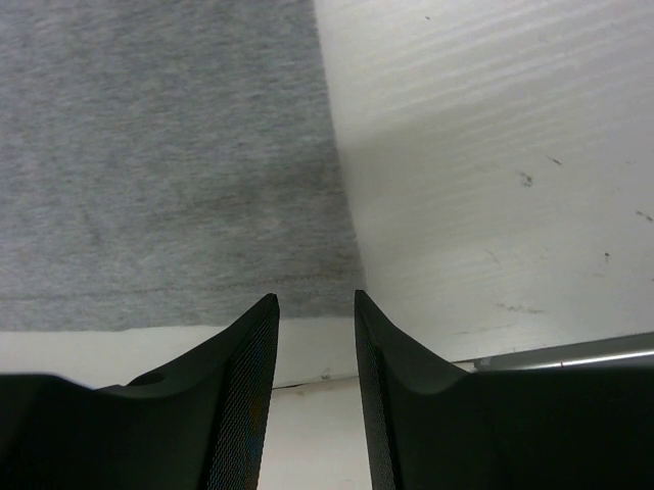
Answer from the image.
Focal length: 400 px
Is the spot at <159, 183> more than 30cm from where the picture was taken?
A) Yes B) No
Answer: B)
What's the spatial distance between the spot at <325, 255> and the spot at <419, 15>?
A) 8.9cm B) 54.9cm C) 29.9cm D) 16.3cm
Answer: A)
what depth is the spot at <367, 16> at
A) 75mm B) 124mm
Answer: B)
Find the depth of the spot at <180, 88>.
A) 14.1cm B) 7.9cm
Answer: A)
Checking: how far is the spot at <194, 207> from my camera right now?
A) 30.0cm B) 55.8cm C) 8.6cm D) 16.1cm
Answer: D)
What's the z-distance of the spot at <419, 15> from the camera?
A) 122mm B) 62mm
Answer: A)
